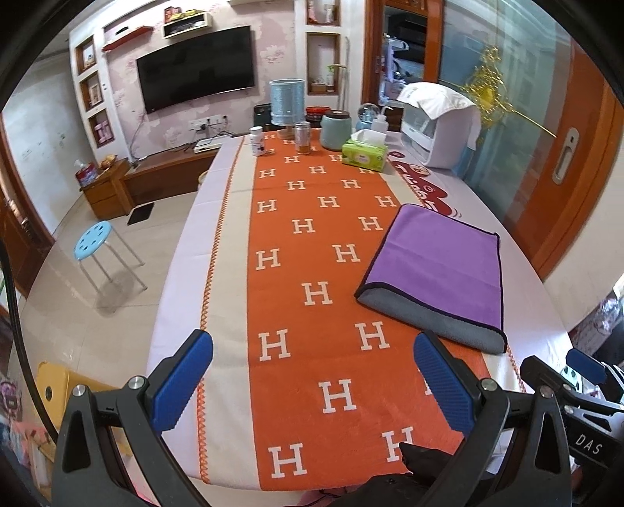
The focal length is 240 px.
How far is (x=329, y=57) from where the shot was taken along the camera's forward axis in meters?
1.526

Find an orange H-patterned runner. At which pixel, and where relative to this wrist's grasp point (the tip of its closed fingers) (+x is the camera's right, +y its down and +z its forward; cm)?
[312, 242], offset (0.3, -7.8, 34.8)

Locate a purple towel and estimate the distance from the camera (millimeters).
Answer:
[436,265], 429 millimeters

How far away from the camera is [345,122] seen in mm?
700

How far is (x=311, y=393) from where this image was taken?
291mm

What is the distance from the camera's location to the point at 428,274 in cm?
41.4

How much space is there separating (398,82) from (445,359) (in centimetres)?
205.0

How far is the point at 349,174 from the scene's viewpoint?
26.11 inches

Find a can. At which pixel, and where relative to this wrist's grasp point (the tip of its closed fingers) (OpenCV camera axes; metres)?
[302,136], offset (-0.027, -0.453, 0.580)

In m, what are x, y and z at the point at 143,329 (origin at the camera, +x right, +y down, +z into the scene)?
(-0.978, 0.384, 1.114)

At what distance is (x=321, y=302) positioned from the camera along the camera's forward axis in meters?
0.387

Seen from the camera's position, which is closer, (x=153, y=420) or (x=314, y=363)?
(x=153, y=420)

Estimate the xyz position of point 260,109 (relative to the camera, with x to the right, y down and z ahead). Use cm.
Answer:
(-42.8, -132.8, 171.4)

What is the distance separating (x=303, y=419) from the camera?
0.873 ft

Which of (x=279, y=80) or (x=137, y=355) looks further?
(x=137, y=355)

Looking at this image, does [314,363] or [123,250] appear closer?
[314,363]

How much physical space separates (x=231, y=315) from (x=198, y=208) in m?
0.341

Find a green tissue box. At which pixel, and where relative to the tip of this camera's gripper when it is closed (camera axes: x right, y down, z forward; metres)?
(364, 155), offset (0.163, -0.360, 0.526)

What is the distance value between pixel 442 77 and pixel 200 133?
2.080 metres

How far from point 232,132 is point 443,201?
208.8cm

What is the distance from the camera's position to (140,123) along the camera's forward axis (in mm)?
1621

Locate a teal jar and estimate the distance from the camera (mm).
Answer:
(335,130), 719 mm

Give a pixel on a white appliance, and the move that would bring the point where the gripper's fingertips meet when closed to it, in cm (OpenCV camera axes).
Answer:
(445, 129), offset (43.3, -46.8, 46.2)
